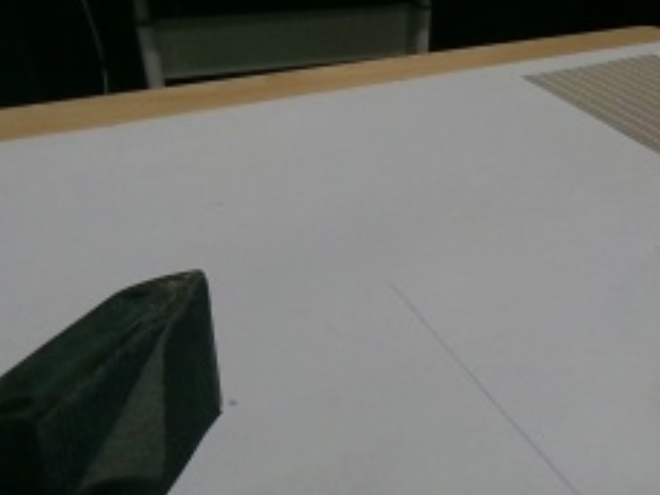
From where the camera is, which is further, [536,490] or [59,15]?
[59,15]

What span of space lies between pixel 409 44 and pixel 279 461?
5.612ft

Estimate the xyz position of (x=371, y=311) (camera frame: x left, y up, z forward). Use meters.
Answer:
(-0.018, -0.026, 0.259)

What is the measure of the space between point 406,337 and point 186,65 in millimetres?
1518

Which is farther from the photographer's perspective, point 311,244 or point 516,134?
point 516,134

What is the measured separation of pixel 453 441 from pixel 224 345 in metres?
0.094

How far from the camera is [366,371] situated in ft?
0.757

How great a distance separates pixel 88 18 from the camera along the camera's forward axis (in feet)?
5.003

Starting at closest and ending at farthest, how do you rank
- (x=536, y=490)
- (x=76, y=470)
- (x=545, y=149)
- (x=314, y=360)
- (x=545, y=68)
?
(x=76, y=470), (x=536, y=490), (x=314, y=360), (x=545, y=149), (x=545, y=68)

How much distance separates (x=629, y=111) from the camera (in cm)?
42.2

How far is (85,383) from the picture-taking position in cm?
6.8

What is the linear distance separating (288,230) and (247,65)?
145.0 cm

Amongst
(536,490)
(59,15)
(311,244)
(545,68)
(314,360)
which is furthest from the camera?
(59,15)

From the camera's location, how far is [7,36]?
152.3cm

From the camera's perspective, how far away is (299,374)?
23.1 centimetres

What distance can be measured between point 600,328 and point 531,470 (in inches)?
3.15

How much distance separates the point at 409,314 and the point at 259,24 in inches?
59.54

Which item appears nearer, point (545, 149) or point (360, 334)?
point (360, 334)

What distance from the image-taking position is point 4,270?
286 millimetres

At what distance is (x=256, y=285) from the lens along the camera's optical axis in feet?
0.902

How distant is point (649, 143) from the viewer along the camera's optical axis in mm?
380

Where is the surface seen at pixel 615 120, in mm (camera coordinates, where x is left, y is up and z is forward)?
(-197, 89, 411)

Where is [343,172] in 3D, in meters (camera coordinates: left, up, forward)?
(-0.009, 0.042, 0.357)
